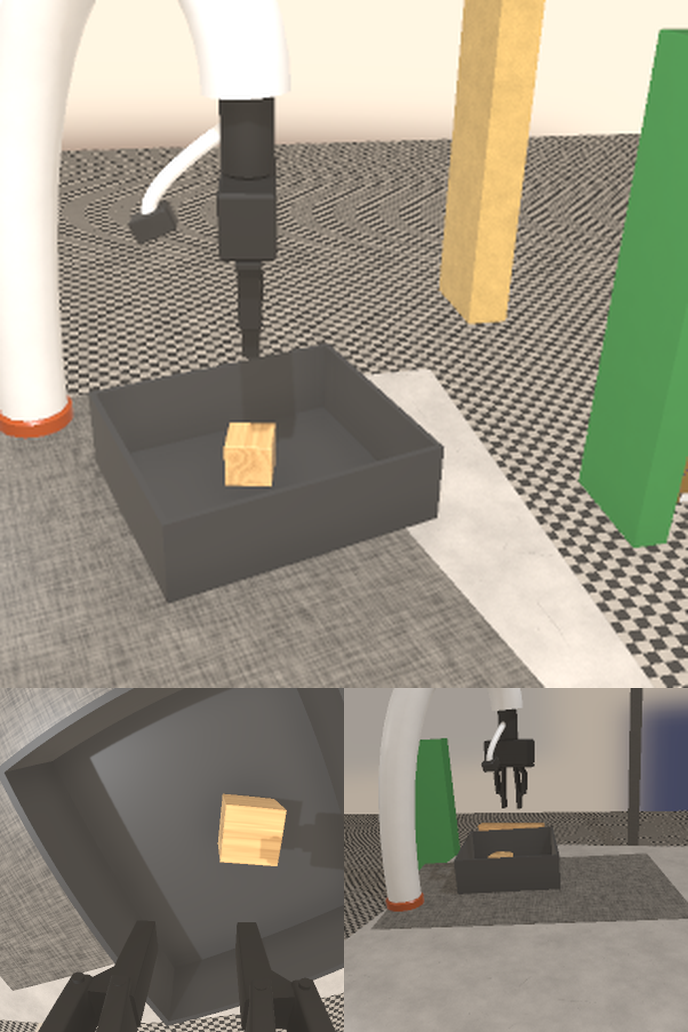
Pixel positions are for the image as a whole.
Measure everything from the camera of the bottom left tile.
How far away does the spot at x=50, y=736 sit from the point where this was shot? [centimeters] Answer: 20.1 cm
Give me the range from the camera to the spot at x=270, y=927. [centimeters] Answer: 34.3 cm
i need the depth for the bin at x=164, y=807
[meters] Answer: 0.302 m
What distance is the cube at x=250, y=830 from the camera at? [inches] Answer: 9.8 in
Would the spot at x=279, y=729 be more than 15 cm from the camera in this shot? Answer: yes
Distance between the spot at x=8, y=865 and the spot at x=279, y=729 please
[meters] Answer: 0.340 m
